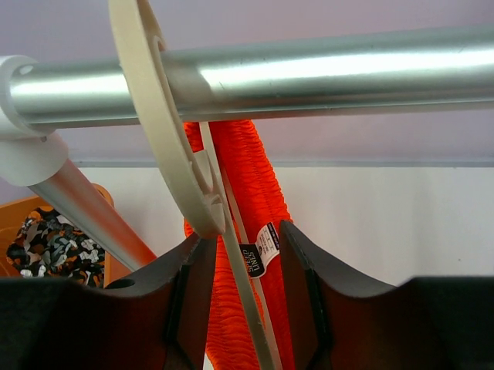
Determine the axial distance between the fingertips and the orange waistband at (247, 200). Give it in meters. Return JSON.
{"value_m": 0.049}
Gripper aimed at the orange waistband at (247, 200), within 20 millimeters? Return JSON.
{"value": false}
